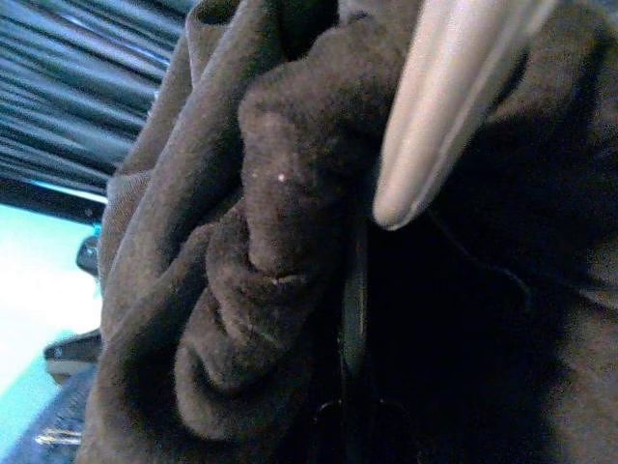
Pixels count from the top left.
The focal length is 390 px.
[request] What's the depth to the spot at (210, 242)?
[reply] 0.06 m
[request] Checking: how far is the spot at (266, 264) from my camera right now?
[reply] 0.07 m
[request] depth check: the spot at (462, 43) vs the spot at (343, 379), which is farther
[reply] the spot at (343, 379)
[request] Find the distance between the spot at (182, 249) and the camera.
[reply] 0.08 m
